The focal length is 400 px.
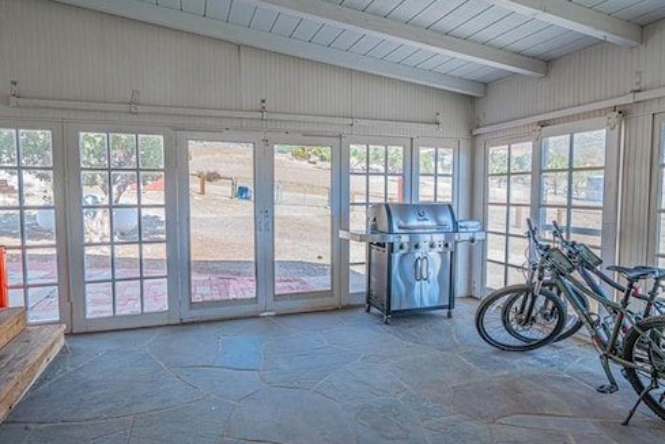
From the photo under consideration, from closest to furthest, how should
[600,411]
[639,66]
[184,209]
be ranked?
[600,411]
[639,66]
[184,209]

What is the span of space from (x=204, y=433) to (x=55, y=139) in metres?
2.84

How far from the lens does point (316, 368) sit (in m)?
2.99

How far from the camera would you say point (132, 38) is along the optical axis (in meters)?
3.56

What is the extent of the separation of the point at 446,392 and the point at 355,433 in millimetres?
772

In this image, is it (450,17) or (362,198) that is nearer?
(450,17)

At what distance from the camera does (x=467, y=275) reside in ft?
16.5

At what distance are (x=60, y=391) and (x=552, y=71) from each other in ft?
15.7

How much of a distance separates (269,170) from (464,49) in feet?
7.06

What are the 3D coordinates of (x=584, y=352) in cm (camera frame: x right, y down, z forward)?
(209, 108, 340)

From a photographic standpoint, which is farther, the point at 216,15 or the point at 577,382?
the point at 216,15

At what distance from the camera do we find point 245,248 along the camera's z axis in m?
4.13

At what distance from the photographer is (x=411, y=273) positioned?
13.4ft

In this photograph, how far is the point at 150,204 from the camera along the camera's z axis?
375cm

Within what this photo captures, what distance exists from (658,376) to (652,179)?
4.91 feet

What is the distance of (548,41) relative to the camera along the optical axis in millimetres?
3420

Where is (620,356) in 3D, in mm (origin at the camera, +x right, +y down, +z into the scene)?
(1817, 843, 2579)

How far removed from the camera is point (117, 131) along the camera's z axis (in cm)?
360

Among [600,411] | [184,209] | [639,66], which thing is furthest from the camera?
[184,209]

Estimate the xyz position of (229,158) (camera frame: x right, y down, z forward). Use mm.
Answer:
(-1048, -642, 3996)

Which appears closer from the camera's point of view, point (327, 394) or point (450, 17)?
point (327, 394)

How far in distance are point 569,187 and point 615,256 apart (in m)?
0.74

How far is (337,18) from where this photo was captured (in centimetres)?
305
